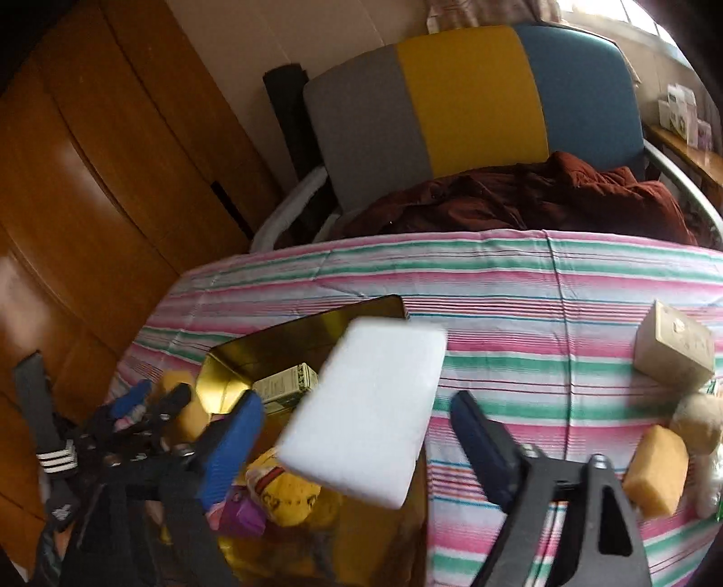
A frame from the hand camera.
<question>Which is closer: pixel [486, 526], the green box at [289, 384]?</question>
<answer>pixel [486, 526]</answer>
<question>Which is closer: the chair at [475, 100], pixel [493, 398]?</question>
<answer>pixel [493, 398]</answer>
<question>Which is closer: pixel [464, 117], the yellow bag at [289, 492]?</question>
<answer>yellow bag at [289, 492]</answer>
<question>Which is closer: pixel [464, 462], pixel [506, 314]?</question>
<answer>pixel [464, 462]</answer>
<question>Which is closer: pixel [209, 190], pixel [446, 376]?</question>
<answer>pixel [446, 376]</answer>
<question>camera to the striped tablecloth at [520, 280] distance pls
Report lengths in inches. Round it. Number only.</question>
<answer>11</answer>
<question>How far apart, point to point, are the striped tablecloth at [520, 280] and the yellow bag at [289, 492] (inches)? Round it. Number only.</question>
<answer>12</answer>
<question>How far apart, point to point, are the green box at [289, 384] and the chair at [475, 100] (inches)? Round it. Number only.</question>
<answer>33</answer>
